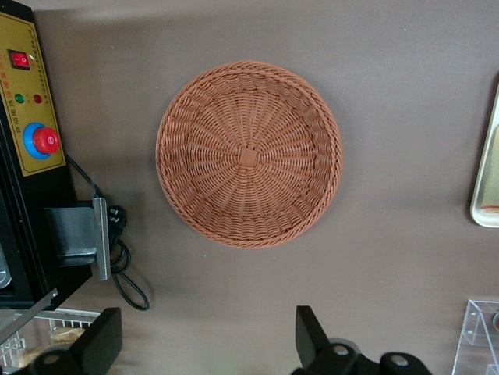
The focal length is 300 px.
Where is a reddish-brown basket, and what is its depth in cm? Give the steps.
Pixel: (248, 144)
Opposite edges: (156, 154), (341, 154)
Span in the image = 341 - 156 = 185 px
Physical span ≈ 28.8 cm
Distance from the camera = focal length × physical span / span in the image = 300 × 28.8 / 185 = 46.7 cm
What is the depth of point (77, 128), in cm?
54.2
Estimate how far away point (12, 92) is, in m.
0.440
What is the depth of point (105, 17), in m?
0.486
